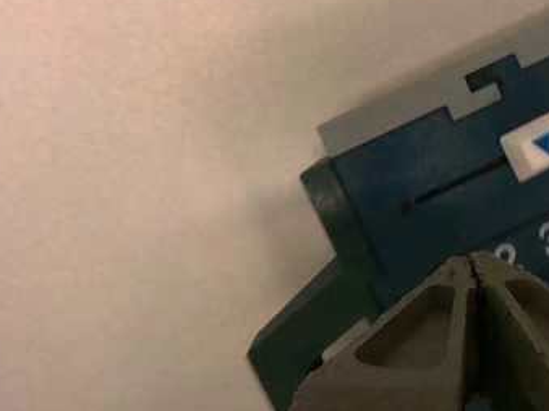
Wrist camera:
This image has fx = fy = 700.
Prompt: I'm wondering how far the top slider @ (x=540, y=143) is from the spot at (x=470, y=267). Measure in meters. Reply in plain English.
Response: The vector from the spot at (x=470, y=267) to the top slider @ (x=540, y=143) has a length of 0.078 meters.

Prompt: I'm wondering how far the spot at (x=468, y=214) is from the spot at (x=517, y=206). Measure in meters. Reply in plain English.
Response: The vector from the spot at (x=517, y=206) to the spot at (x=468, y=214) has a length of 0.015 meters.

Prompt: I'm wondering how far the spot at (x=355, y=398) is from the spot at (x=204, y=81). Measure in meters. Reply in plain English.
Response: The vector from the spot at (x=204, y=81) to the spot at (x=355, y=398) has a length of 0.230 meters.

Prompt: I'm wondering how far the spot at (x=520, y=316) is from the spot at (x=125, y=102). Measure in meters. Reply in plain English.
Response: The vector from the spot at (x=125, y=102) to the spot at (x=520, y=316) has a length of 0.232 meters.

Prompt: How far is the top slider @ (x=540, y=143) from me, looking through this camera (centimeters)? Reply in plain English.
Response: Looking through the camera, the top slider @ (x=540, y=143) is about 19.0 centimeters away.

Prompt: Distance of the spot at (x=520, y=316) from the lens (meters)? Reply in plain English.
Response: Along the camera's viewing axis, the spot at (x=520, y=316) is 0.098 meters out.

